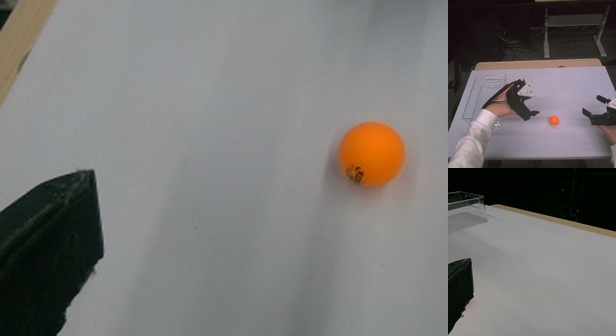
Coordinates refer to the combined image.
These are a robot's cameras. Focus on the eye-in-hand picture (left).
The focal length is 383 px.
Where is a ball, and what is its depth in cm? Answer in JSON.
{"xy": [371, 153], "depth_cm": 22.4}
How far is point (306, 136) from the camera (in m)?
0.280
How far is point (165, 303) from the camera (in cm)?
25.8
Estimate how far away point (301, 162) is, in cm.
27.3
